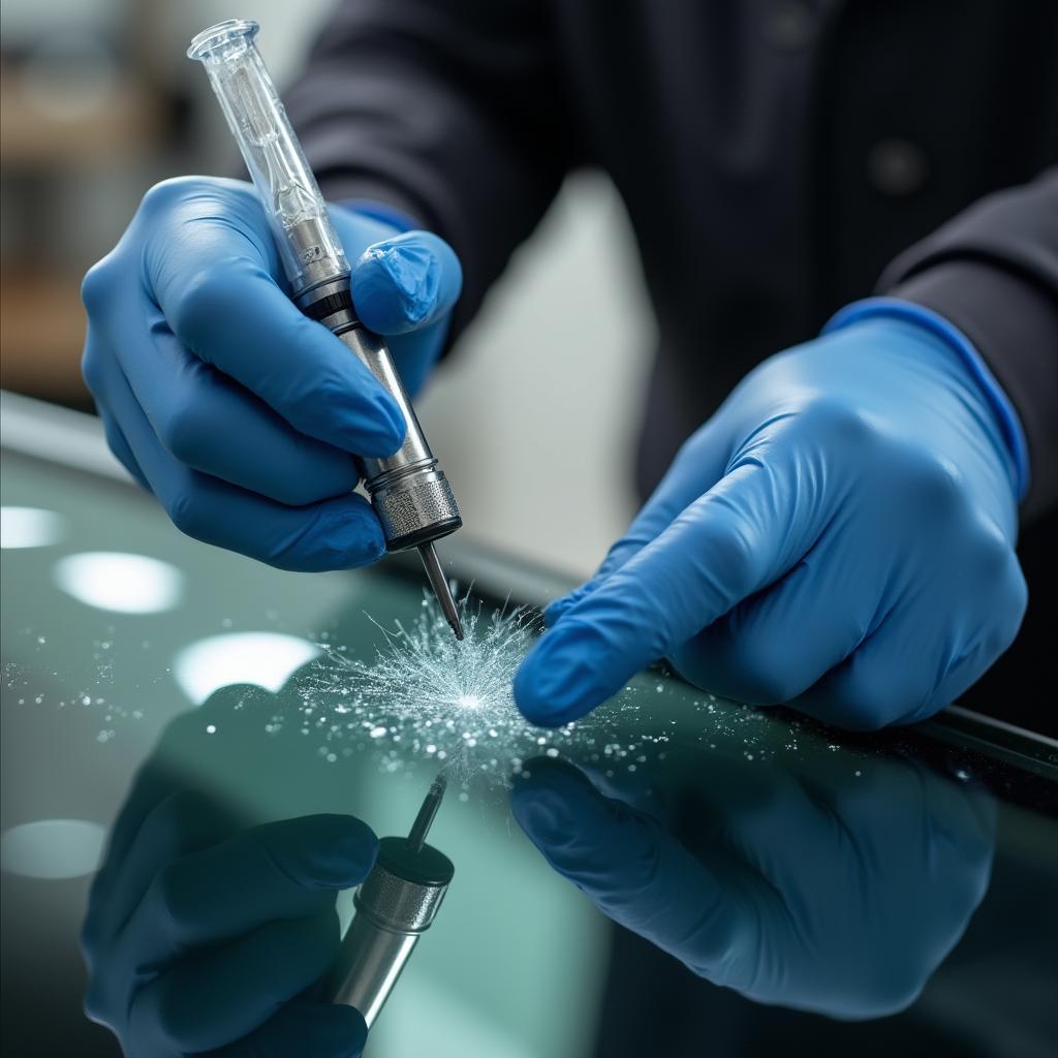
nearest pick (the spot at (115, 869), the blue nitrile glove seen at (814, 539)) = spot at (115, 869)
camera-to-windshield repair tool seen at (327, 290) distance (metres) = 0.494
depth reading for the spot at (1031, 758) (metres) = 0.477
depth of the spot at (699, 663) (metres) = 0.475
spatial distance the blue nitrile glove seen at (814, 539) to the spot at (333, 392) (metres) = 0.133
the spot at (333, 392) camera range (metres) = 0.473
